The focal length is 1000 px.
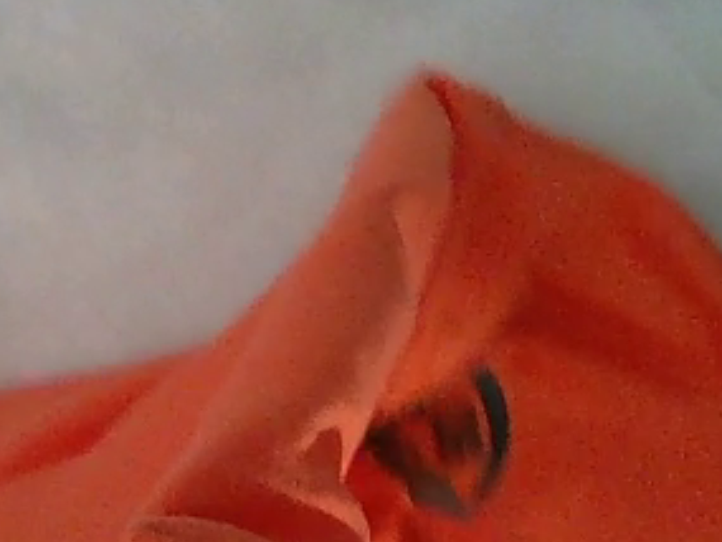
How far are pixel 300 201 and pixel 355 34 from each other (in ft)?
0.135

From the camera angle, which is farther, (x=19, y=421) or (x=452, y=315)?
(x=19, y=421)

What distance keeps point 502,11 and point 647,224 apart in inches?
2.24

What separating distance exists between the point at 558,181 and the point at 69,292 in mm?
131

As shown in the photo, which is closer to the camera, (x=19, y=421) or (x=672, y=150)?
(x=672, y=150)

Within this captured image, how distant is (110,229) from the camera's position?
26.6cm

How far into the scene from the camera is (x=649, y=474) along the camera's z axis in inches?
9.15

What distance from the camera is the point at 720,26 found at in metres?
0.227

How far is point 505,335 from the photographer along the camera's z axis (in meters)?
0.238

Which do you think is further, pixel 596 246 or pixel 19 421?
pixel 19 421

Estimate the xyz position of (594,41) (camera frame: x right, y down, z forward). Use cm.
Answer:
(4.9, -4.9, 23.3)

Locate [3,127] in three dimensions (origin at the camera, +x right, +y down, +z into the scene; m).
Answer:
(-0.100, -0.041, 0.274)

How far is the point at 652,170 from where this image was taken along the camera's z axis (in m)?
0.231

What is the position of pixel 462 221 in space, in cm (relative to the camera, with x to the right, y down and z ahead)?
(2.1, -1.0, 22.1)

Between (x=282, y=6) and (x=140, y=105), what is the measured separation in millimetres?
45

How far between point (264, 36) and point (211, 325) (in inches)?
2.90

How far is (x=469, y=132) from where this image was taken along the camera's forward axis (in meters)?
0.222

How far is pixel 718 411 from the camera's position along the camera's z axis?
22.9 cm

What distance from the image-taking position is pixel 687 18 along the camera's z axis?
8.99 inches

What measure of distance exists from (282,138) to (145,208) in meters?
0.042

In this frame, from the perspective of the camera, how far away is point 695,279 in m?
0.225
